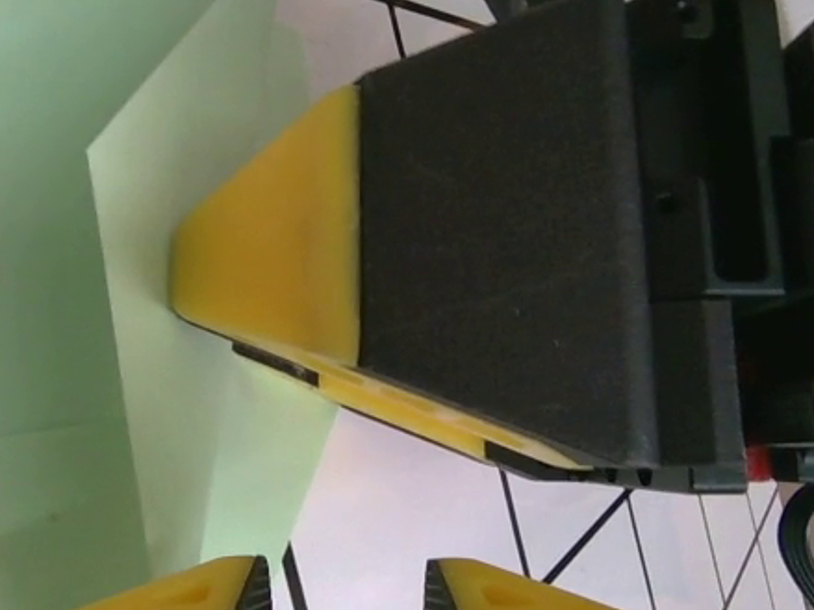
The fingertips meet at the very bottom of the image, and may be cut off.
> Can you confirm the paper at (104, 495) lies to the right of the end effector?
Nope
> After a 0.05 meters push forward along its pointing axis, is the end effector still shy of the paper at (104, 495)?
Nope
